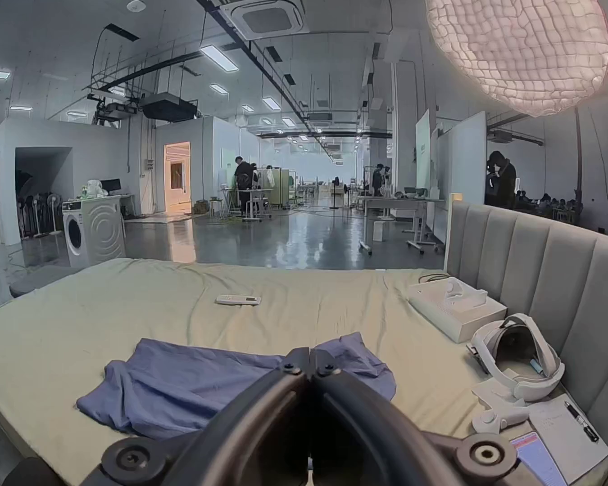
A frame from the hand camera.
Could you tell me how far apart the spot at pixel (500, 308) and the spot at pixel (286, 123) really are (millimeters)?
7804

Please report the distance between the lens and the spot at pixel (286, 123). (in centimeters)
730.9

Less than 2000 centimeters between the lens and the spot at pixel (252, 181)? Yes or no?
yes

